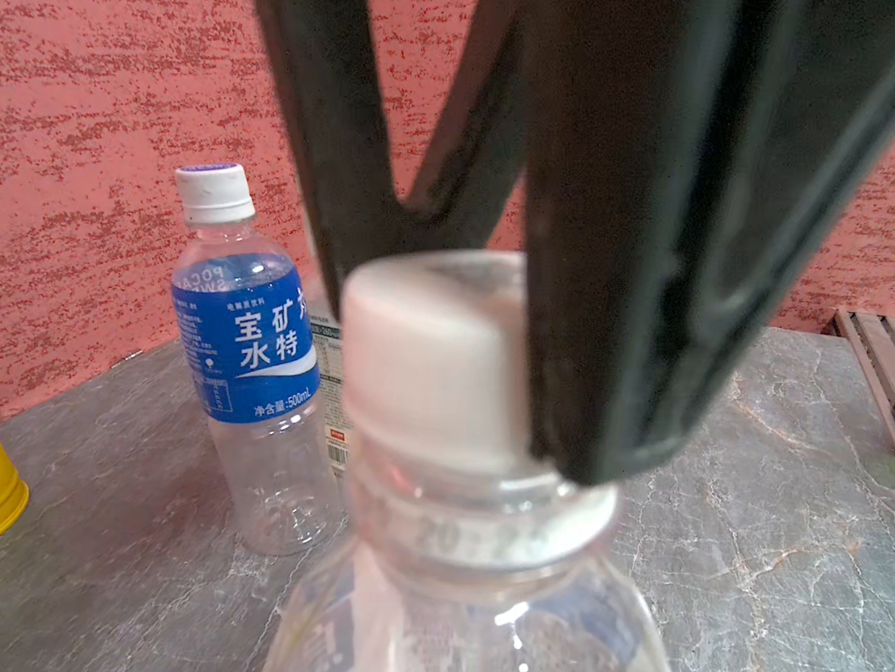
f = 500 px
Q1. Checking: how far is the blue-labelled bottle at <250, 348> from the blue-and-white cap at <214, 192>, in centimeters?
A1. 6.8 cm

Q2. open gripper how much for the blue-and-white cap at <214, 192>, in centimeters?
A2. 3.0 cm

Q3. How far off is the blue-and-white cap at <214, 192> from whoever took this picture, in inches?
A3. 8.9 in

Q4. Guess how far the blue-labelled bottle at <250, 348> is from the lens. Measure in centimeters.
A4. 24.5 cm

